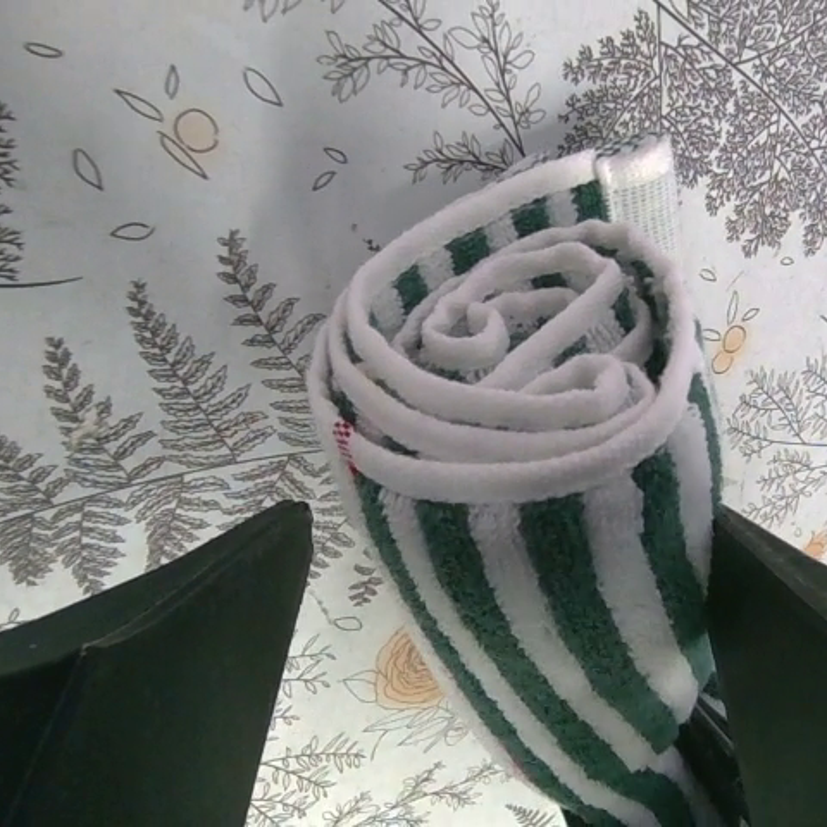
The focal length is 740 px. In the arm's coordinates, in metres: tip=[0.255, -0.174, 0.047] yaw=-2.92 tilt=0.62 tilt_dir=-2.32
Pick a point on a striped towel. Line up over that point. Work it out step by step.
Striped towel: pixel (512, 409)
Going straight down, the gripper lands at: (409, 418)
Error right in the image ≈ -0.009 m, ignoring height (the point only appears right of the landing spot because of the viewpoint)
Error up in the image ≈ 0.039 m
Image right, in the arm's axes = (cos(yaw), sin(yaw)) = (cos(-2.92), sin(-2.92)) = (-0.976, -0.220)
Image up, in the arm's axes = (-sin(yaw), cos(yaw)) = (0.220, -0.976)
Move = error right · image right + error up · image up = -0.009 · (-0.976, -0.220) + 0.039 · (0.220, -0.976) = (0.017, -0.036) m
Target = tip + move = (0.255, -0.174) + (0.017, -0.036) = (0.272, -0.210) m
Length of the move = √(0.017² + (-0.036)²) = 0.040 m
Lined up already (within 0.02 m)? 0.040 ≥ 0.02, so no
